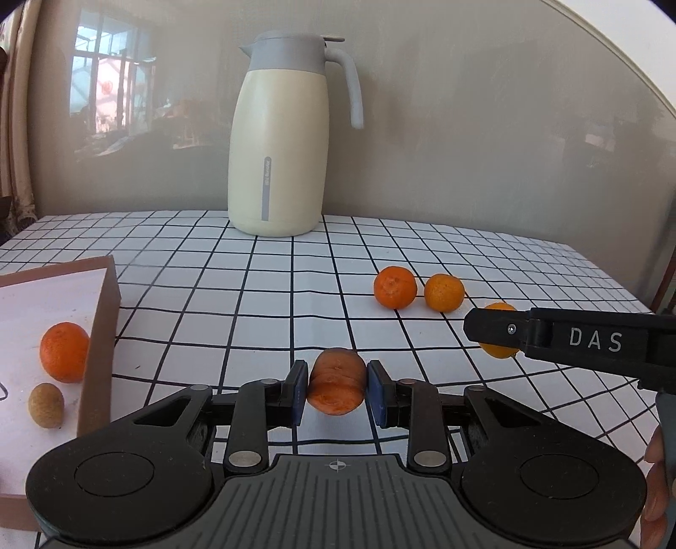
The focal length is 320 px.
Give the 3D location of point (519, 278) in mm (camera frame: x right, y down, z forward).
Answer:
(247, -17, 381)

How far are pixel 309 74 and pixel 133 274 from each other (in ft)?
0.98

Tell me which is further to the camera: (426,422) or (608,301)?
(608,301)

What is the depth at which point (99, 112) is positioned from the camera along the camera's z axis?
369mm

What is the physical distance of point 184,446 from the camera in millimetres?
60

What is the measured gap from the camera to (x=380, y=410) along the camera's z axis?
101mm

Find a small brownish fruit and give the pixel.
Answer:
(45, 404)

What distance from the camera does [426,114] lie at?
45.2 cm

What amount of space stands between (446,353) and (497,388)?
0.165ft

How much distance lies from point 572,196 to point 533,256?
260mm

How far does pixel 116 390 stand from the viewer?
161 millimetres

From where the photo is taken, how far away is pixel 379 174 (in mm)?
499

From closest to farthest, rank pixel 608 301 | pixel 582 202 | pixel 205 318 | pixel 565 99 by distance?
pixel 205 318
pixel 608 301
pixel 565 99
pixel 582 202

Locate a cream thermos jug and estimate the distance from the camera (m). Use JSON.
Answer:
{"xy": [281, 139], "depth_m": 0.332}

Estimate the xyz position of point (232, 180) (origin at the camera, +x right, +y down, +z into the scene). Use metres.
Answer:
(-0.135, -0.141, 0.369)

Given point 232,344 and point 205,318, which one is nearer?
point 232,344

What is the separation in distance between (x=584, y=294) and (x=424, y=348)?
1.088 feet

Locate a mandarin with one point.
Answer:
(64, 351)

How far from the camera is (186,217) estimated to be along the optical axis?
43.0 cm

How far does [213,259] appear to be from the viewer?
1.068 ft
